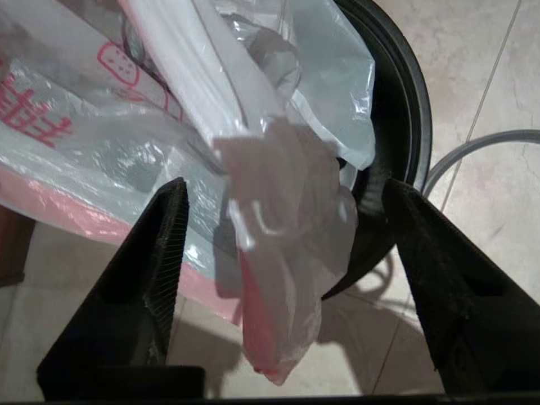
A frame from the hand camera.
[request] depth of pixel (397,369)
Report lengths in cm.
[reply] 49.9 centimetres
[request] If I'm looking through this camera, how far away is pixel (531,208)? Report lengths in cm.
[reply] 46.6 centimetres
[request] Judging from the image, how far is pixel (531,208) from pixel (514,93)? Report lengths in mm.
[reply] 149 millimetres
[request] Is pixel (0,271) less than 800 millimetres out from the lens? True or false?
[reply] true
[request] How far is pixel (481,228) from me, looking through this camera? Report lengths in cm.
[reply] 47.8 centimetres
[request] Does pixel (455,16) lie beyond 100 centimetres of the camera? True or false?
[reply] false
